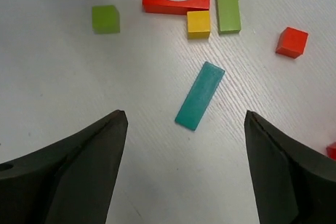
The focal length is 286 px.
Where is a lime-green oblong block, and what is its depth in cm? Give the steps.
Location: (227, 9)
Opposite edges: (217, 12), (239, 10)
Span in pixels = √((239 - 217)² + (12 - 10)²) = 22 px
Real span ≈ 2.5 cm
Depth = focal length × real span / span in pixels = 286 × 2.5 / 22 = 32.5 cm
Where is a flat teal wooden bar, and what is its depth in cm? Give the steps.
Location: (198, 95)
Opposite edges: (184, 126), (215, 66)
Span in pixels = √((215 - 184)² + (126 - 66)²) = 68 px
Real span ≈ 7.6 cm
Depth = focal length × real span / span in pixels = 286 × 7.6 / 68 = 32.0 cm
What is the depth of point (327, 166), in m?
0.081
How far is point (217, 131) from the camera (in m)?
0.323
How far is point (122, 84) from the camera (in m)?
0.327
